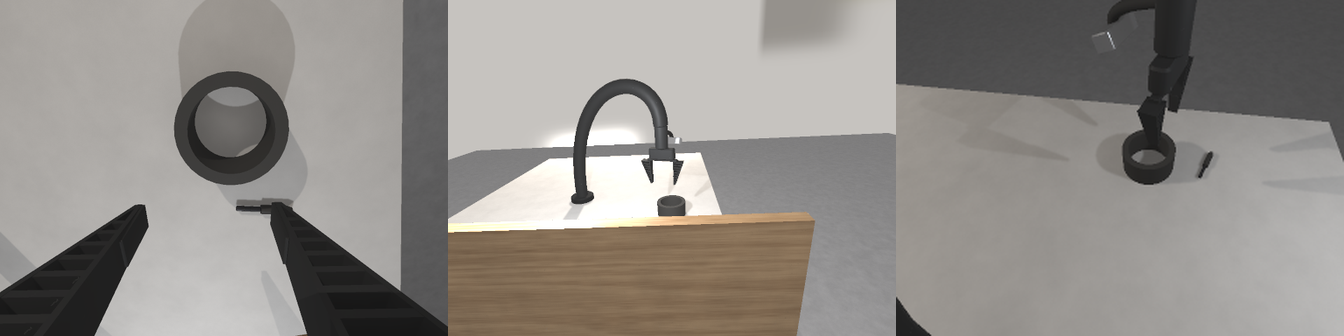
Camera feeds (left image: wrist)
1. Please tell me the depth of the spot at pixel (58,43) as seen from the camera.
The camera is 21.2 centimetres from the spot at pixel (58,43).
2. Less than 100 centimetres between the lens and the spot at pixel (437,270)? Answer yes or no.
no
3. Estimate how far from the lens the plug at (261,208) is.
Approximately 26.6 centimetres.
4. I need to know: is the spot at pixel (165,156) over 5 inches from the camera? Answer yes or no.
yes
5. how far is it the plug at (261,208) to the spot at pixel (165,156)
That's roughly 12.7 centimetres.
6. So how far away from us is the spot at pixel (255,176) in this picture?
Somewhere near 20.7 centimetres.
